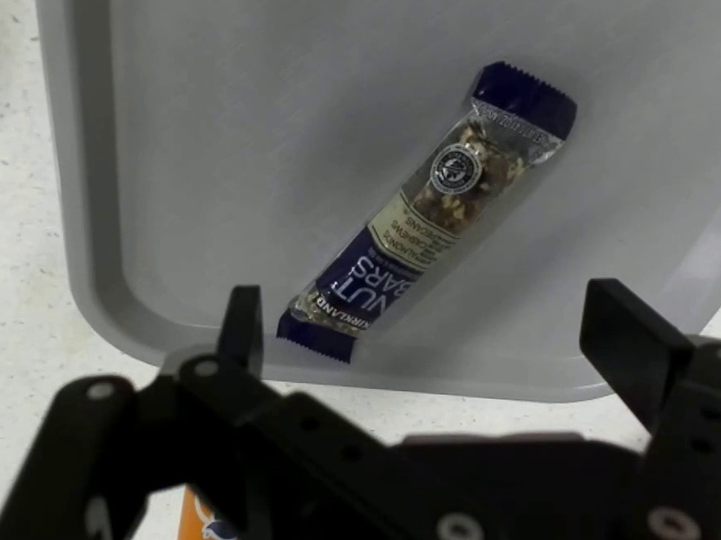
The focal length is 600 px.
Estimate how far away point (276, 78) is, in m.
0.23
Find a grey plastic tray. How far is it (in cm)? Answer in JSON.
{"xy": [263, 70], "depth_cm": 22.6}
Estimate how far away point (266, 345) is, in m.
0.31
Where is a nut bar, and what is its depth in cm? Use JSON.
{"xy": [514, 128], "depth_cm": 22.8}
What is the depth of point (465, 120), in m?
0.23
